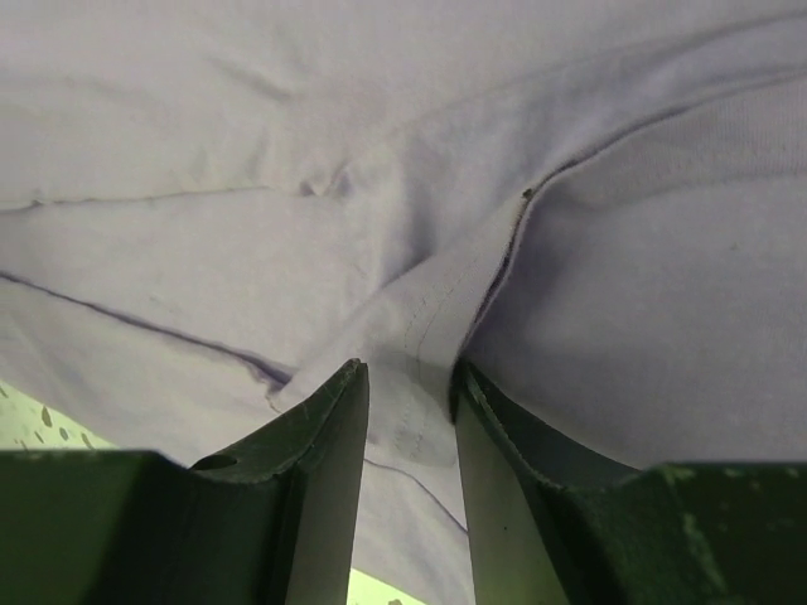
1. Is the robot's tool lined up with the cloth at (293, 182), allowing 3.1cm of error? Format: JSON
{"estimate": false}
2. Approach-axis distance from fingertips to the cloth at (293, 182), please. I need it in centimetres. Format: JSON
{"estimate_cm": 6.5}
